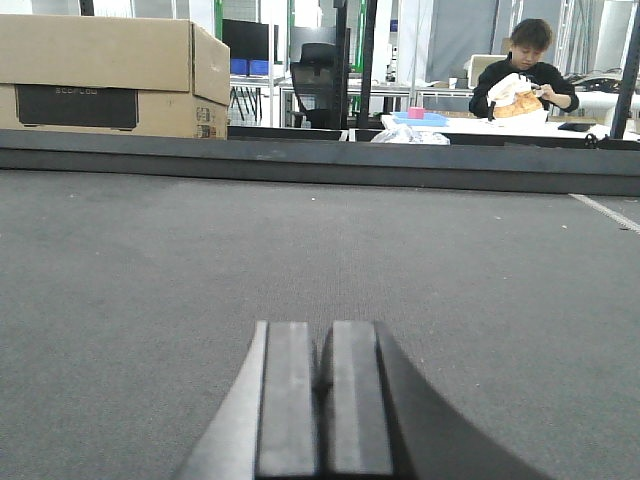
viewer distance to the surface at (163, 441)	31.0 cm
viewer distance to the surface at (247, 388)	9.2 cm
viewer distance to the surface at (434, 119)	205.3 cm
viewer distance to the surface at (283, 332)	10.7 cm
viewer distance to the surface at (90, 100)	94.5 cm
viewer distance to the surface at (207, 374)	37.7 cm
